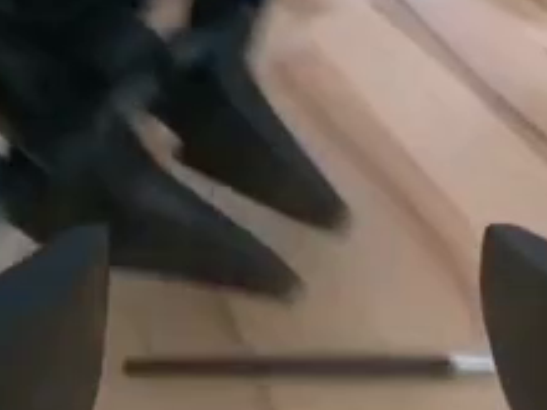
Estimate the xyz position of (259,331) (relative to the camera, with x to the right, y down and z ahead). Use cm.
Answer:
(-0.5, 4.2, 27.8)

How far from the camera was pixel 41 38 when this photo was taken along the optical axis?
0.732 ft

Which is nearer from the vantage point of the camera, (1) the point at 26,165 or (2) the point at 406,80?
(1) the point at 26,165

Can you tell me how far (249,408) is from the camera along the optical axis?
25.6 centimetres

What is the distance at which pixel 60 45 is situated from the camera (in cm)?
22.4

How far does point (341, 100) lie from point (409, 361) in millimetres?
149

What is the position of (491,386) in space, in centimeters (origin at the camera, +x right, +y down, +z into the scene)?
(6.4, 5.3, 25.1)

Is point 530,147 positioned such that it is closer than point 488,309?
No

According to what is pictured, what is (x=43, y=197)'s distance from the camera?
0.693 ft

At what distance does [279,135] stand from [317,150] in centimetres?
8.9

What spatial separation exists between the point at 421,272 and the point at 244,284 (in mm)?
79

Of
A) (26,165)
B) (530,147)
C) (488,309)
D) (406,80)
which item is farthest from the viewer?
(406,80)

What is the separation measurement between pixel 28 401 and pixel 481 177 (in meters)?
0.27

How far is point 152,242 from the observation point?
227 millimetres

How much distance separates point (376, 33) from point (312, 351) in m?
0.20

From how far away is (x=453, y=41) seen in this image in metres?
0.40

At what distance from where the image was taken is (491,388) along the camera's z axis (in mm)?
250

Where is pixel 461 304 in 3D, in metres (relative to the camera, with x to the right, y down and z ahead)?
(0.061, 0.032, 0.276)

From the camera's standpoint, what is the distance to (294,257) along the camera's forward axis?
0.992ft

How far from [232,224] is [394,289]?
0.251 ft

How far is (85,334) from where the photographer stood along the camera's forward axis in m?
0.09

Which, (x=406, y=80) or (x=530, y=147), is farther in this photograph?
(x=406, y=80)

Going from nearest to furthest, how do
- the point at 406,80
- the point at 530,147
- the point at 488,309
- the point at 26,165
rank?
the point at 488,309
the point at 26,165
the point at 530,147
the point at 406,80
